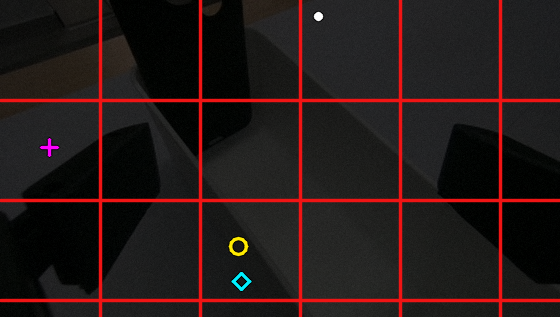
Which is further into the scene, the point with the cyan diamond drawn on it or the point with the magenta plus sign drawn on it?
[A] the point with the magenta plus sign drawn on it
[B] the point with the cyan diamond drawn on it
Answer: A
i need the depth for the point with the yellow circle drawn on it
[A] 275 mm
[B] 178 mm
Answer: B
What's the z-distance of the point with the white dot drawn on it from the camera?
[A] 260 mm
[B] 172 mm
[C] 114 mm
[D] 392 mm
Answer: D
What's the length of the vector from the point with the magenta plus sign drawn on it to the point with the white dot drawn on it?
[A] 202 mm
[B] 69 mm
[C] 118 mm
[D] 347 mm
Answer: D
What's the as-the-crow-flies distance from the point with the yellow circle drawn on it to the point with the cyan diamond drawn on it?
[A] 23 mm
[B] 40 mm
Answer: B
